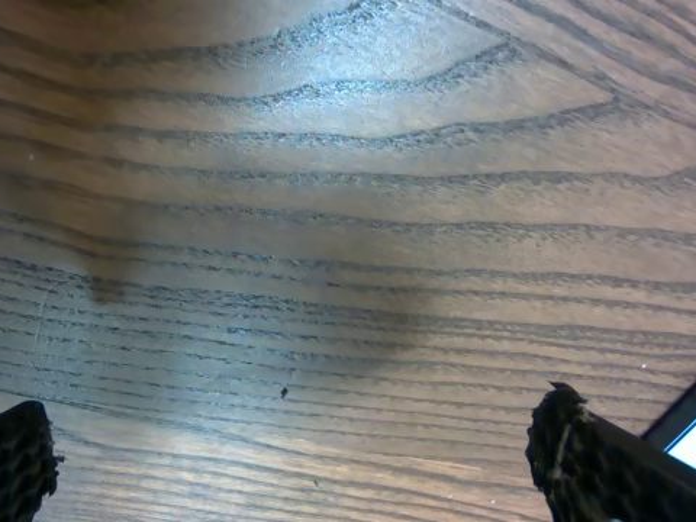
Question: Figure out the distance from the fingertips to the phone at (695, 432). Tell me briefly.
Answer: Straight-line range from the fingertips to the phone at (695, 432): 159 mm.

